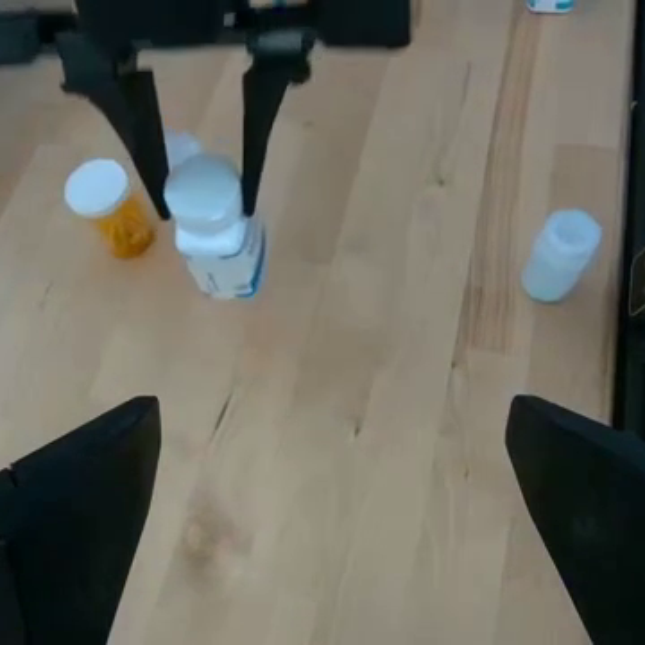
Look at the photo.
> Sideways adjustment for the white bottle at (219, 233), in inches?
Estimate: 1.6 in to the left.
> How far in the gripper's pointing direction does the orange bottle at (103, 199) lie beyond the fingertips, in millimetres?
Around 303 mm forward.
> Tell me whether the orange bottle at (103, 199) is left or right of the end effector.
Left, I think.
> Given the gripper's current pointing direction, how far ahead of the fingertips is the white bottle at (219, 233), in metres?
Around 0.197 m forward.
